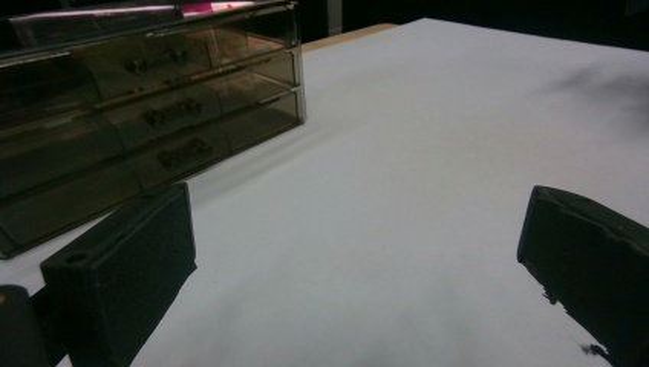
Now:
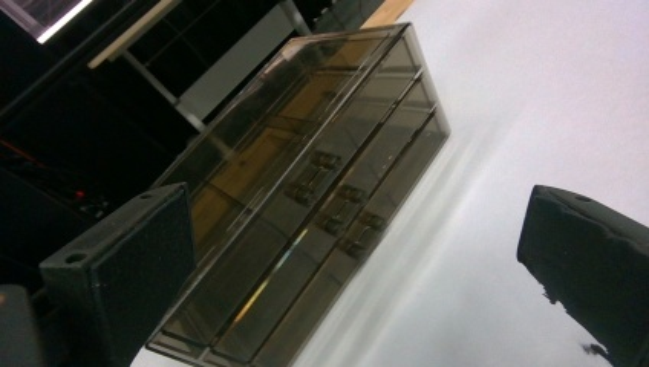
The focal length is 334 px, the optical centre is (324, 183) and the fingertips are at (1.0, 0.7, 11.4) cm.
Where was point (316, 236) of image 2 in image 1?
[134, 121]
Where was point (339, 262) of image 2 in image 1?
[148, 164]
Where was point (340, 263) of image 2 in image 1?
[149, 167]
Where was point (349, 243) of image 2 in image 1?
[167, 156]
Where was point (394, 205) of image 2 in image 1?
[228, 150]
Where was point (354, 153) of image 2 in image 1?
[207, 74]
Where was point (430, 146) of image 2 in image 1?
[283, 121]
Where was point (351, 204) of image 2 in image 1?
[185, 111]
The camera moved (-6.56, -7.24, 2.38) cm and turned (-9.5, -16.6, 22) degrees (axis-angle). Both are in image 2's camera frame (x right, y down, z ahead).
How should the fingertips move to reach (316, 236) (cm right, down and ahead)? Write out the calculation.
In image 1: (134, 121)
Lens distortion: small
With the camera's turn undone = (134, 121) rotated by (9.5, 16.6, -22) degrees = (224, 126)
Parallax in y = 126 - 236 = -110 px
Pixels from centre = 126 - 183 = -57 px
Depth = (focal length * move down - pixels from centre * move ahead) / parallax = (334 * (-7.24) - (-57) * 2.38) / (-110) = (-2418.16 - (-135.66)) / (-110) = -2282.5 / (-110) = 20.8 cm
Right of the camera = (x - centre x) * depth / focal length = (316 - 324) * 20.8 / 334 = -0.5 cm
Down from the camera = (y - centre y) * depth / focal length = (236 - 183) * 20.8 / 334 = 3.3 cm
Offset = (right, down, depth) - fingertips = (-0.5, 3.3, 20.8) - (1.0, 0.7, 11.4) = (-1.5, 2.6, 9.4) cm
Between the fingers? no
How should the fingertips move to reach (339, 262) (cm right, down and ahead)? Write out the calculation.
In image 1: (148, 164)
Lens distortion: small
With the camera's turn undone = (148, 164) rotated by (9.5, 16.6, -22) degrees = (250, 158)
Parallax in y = 158 - 262 = -104 px
Pixels from centre = 158 - 183 = -25 px
Depth = (focal length * move down - pixels from centre * move ahead) / parallax = (334 * (-7.24) - (-25) * 2.38) / (-104) = (-2418.16 - (-59.5)) / (-104) = -2358.66 / (-104) = 22.7 cm
Right of the camera = (x - centre x) * depth / focal length = (339 - 324) * 22.7 / 334 = 1.0 cm
Down from the camera = (y - centre y) * depth / focal length = (262 - 183) * 22.7 / 334 = 5.4 cm
Offset = (right, down, depth) - fingertips = (1.0, 5.4, 22.7) - (1.0, 0.7, 11.4) = (0.0, 4.7, 11.3) cm
Between the fingers? no
